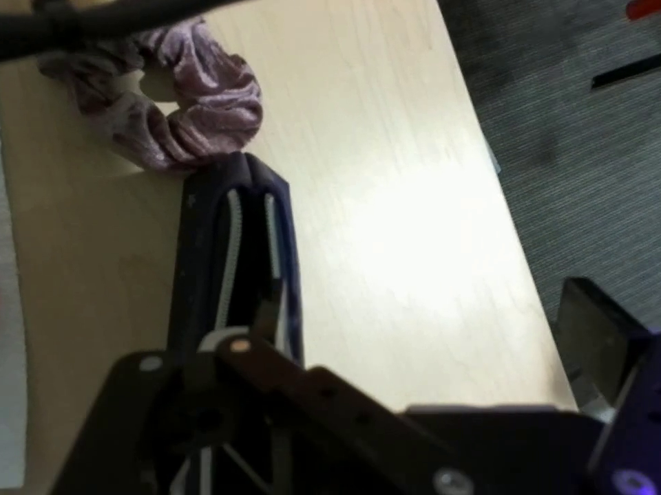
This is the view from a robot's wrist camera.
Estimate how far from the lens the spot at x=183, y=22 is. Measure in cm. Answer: 25.9 centimetres
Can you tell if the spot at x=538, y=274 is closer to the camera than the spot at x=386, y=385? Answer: no
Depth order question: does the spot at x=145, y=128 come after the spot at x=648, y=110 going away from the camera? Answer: no
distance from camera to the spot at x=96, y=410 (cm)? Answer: 9.4 centimetres
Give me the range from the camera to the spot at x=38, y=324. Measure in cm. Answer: 27.2 centimetres
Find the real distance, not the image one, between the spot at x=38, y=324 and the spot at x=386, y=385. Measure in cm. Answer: 20.5 centimetres
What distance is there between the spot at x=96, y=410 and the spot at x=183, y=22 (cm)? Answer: 22.2 centimetres
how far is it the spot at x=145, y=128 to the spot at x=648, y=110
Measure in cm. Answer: 142.1 centimetres
